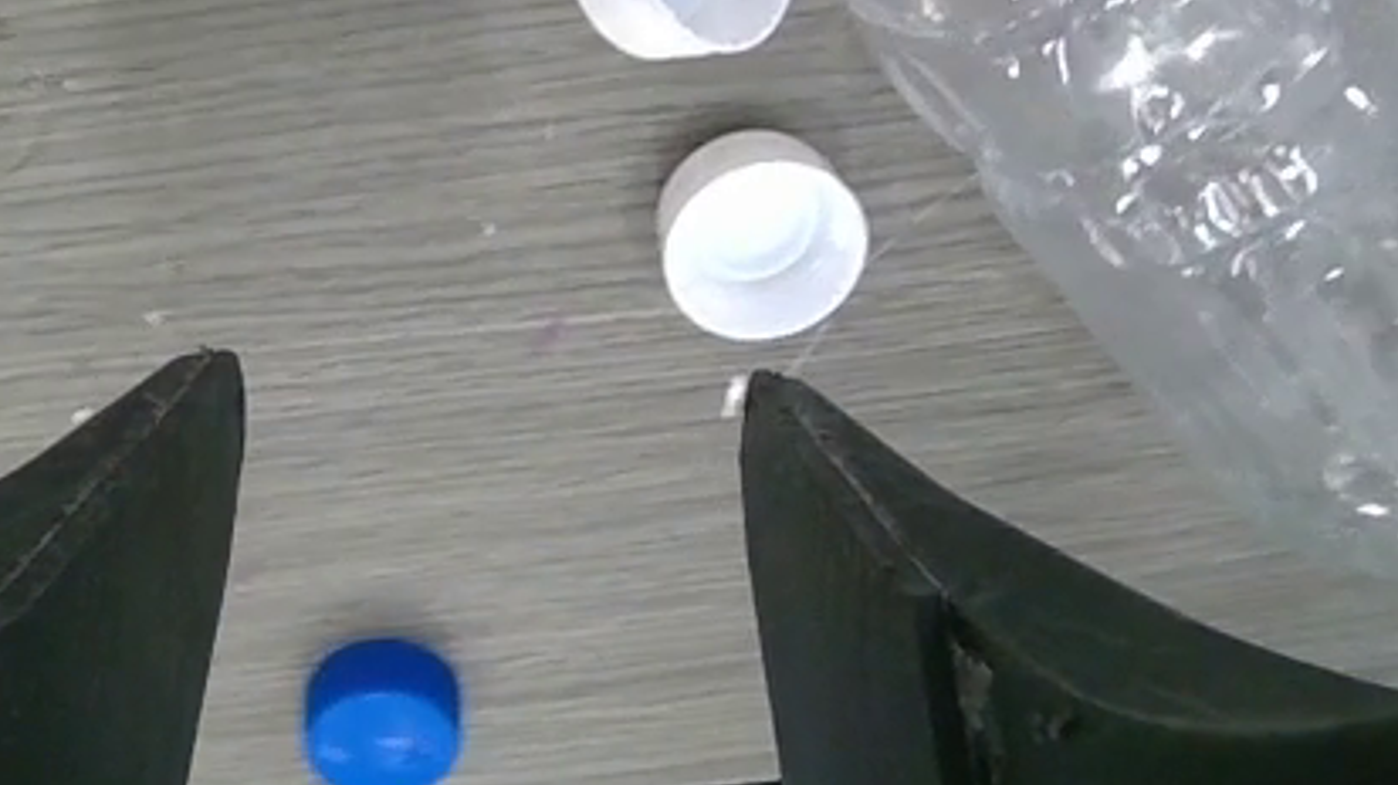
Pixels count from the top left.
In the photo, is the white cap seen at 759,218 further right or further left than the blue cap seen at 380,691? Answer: Right
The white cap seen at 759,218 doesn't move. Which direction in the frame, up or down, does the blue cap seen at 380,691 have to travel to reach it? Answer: Up
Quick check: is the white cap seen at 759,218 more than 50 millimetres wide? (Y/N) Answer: N
